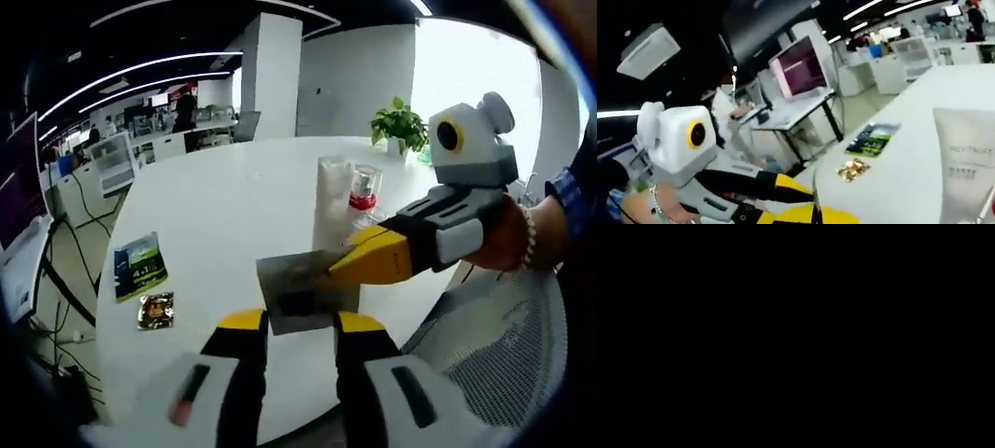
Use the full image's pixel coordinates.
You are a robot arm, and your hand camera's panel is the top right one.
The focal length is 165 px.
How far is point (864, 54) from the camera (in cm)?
280.3
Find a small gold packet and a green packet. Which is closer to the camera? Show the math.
Small gold packet: pixel (853, 167), depth ≈ 38.0 cm
Green packet: pixel (874, 140), depth ≈ 44.3 cm
Depths: 38.0 < 44.3
Answer: small gold packet
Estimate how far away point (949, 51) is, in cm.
149.2
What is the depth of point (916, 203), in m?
0.213
